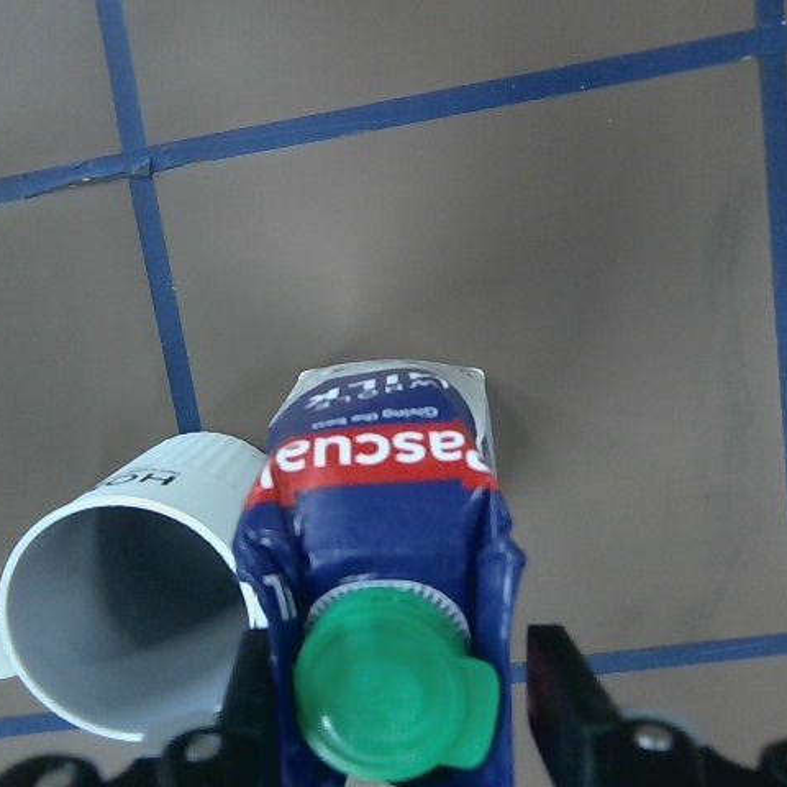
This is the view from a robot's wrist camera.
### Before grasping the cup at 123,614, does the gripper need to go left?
yes

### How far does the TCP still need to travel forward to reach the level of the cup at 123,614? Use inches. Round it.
~5 inches

